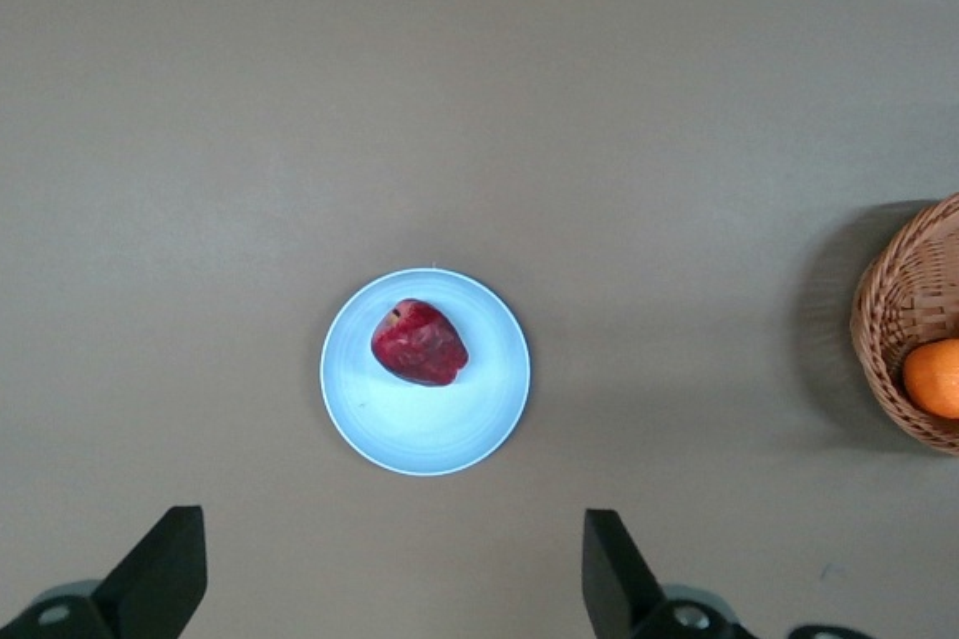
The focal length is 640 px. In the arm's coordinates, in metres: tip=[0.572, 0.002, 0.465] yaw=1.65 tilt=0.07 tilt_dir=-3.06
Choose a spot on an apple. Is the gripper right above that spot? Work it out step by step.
Apple: at (416, 343)
Spot straight below the gripper: (424, 365)
Offset right in the picture ≈ -0.005 m
Offset up in the picture ≈ 0.020 m
Picture right, in the arm's axes = (cos(yaw), sin(yaw)) = (cos(1.65), sin(1.65)) = (-0.079, 0.997)
Picture up, in the arm's axes = (-sin(yaw), cos(yaw)) = (-0.997, -0.079)
Move = offset right × picture right + offset up × picture up = -0.005 × (-0.079, 0.997) + 0.020 × (-0.997, -0.079) = (-0.020, -0.007) m
Goal = tip + move = (0.572, 0.002) + (-0.020, -0.007) = (0.552, -0.005) m
Distance to move = √((-0.020)² + (-0.007)²) = 0.021 m
Lined up (within 0.02 m)? 0.021 ≥ 0.02, so no
